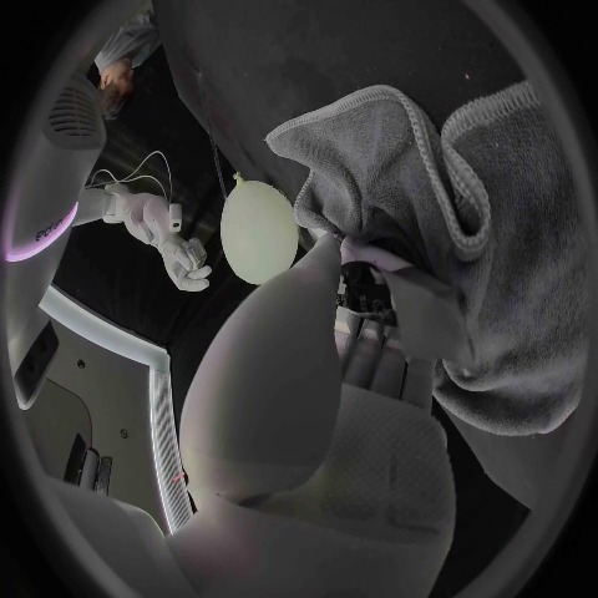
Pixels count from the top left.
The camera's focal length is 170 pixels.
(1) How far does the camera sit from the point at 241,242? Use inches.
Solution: Estimated at 12 inches.
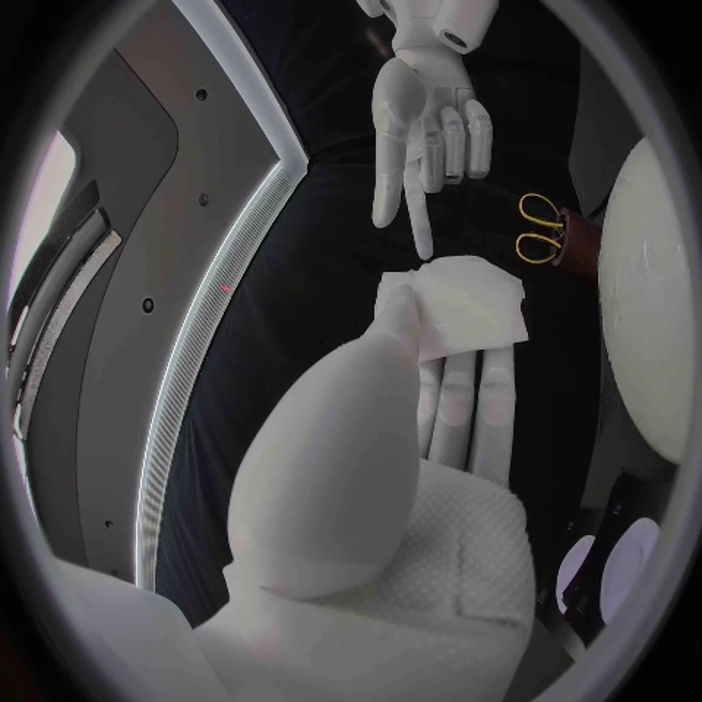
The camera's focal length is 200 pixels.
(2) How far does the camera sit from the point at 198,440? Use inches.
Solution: Estimated at 35 inches.
